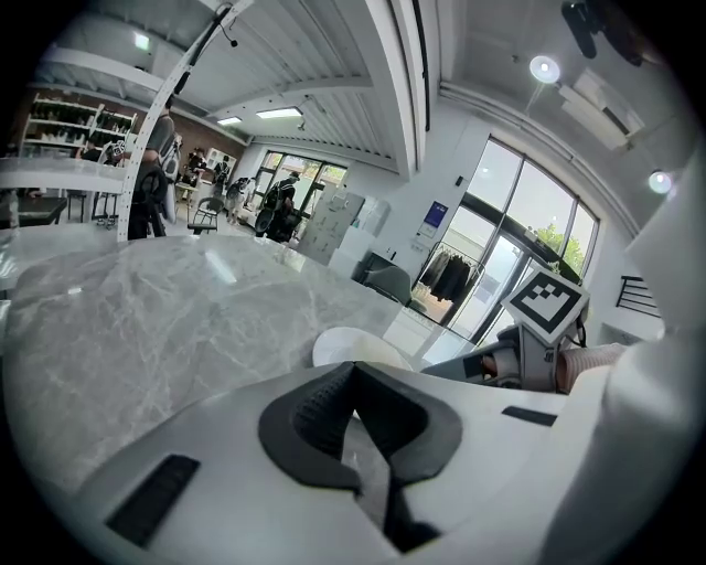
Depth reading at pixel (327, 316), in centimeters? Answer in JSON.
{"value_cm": 29}
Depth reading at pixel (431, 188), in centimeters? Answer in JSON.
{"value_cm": 274}
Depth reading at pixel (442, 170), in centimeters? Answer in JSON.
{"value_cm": 262}
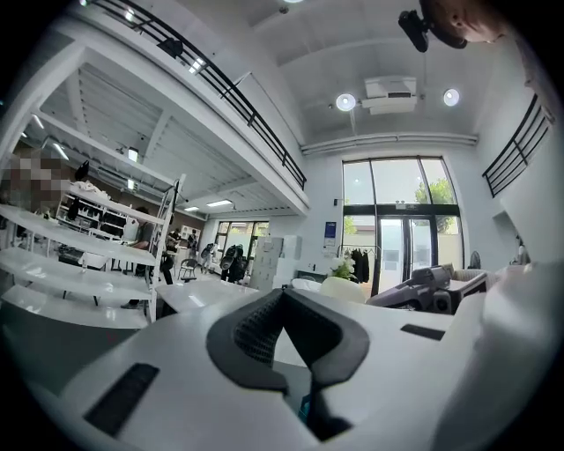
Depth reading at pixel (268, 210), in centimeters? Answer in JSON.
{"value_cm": 468}
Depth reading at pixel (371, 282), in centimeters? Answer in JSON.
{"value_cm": 286}
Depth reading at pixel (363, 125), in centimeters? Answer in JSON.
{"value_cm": 343}
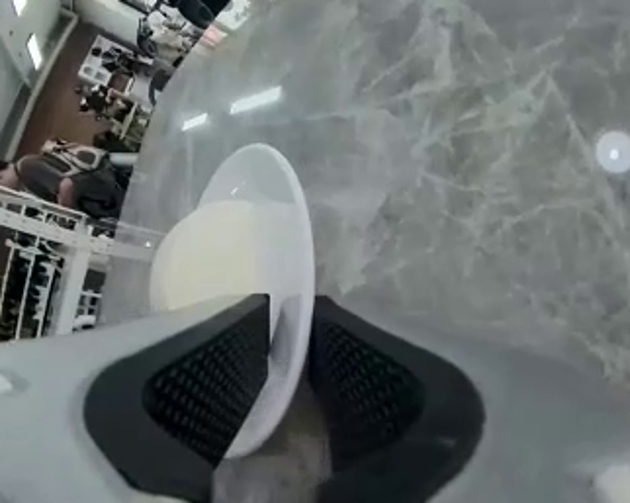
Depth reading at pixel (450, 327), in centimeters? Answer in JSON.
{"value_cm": 9}
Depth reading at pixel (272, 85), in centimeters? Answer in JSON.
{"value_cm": 18}
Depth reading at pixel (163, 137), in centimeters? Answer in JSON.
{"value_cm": 38}
